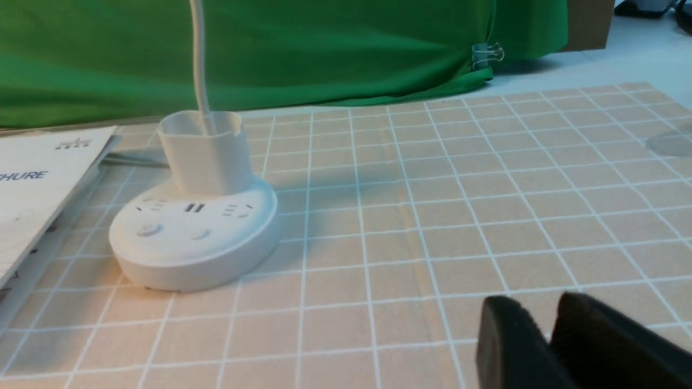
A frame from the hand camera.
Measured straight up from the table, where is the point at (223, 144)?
7.8 centimetres

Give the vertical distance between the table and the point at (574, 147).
0.0 centimetres

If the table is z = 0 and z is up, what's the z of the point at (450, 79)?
1.8 centimetres

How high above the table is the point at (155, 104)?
2.0 centimetres

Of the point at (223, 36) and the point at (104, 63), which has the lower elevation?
the point at (104, 63)

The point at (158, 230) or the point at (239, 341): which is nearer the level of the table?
the point at (239, 341)

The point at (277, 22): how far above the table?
10.8 centimetres

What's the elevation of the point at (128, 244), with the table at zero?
2.9 centimetres

